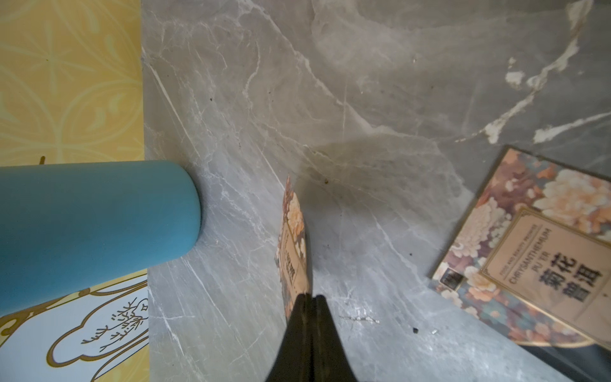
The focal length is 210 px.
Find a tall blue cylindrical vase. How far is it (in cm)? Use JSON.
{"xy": [94, 222], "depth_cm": 14.8}
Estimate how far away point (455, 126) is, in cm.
11.3
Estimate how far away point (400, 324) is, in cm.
13.4
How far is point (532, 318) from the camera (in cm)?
10.1
